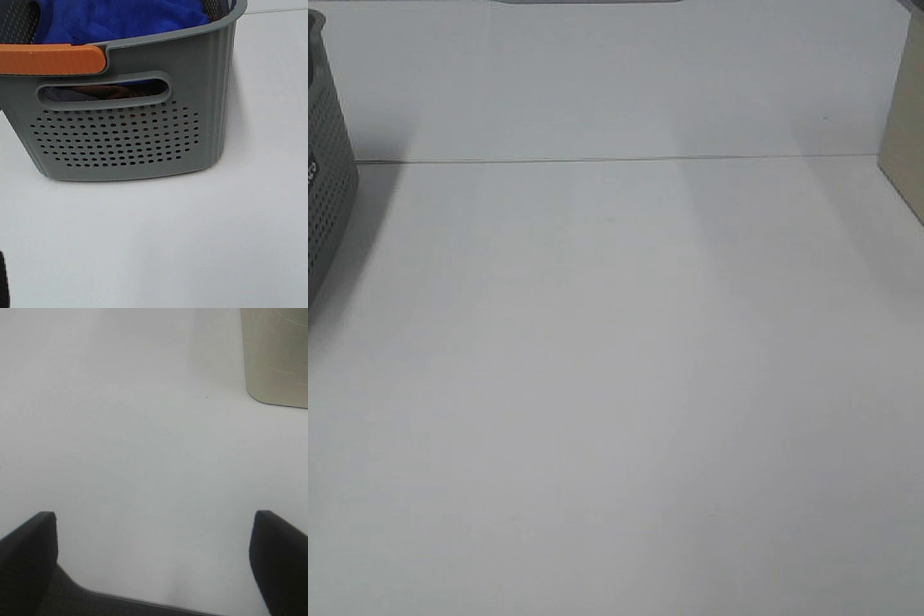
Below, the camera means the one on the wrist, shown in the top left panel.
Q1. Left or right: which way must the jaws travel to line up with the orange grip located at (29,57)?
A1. Should be left.

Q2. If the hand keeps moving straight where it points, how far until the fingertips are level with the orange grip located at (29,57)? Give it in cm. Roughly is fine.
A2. The orange grip located at (29,57): 23cm.

